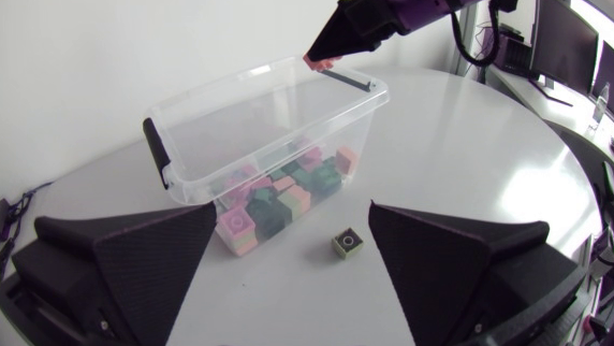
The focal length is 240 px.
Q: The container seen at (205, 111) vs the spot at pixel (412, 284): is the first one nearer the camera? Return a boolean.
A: False
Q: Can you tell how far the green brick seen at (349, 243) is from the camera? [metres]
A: 0.316 m.
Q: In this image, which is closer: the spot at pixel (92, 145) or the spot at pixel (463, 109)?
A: The spot at pixel (92, 145).
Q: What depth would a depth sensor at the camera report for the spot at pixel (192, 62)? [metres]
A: 0.489 m.
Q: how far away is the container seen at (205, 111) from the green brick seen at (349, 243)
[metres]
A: 0.271 m.
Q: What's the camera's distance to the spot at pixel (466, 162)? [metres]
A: 0.440 m.
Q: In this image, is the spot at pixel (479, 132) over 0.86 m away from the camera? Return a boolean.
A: False
